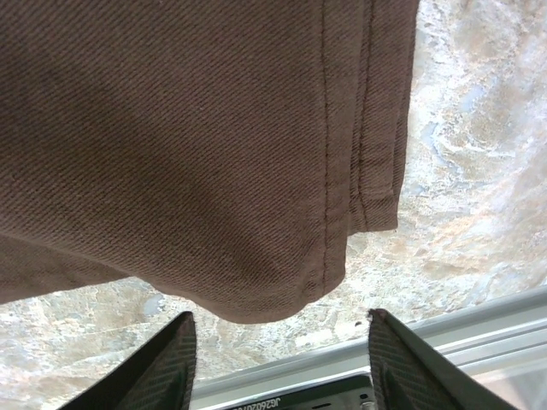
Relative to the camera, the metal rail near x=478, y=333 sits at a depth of twenty-three centimetres.
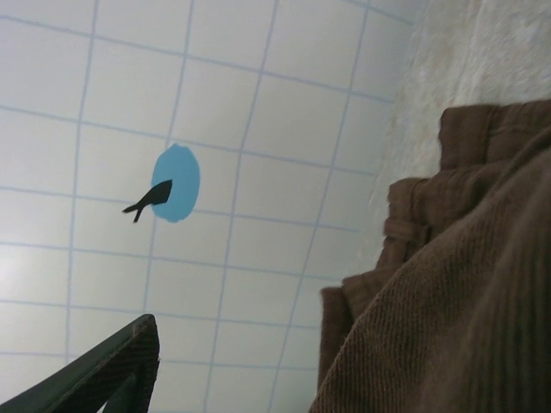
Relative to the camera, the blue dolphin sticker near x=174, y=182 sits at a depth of thirty-six centimetres.
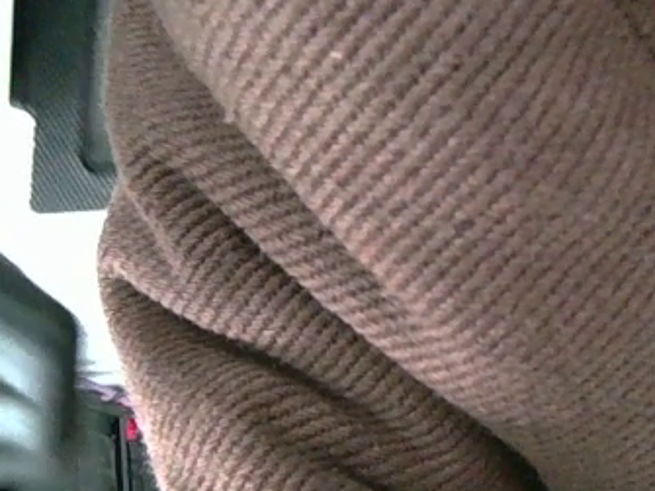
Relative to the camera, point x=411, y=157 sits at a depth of five centimetres.
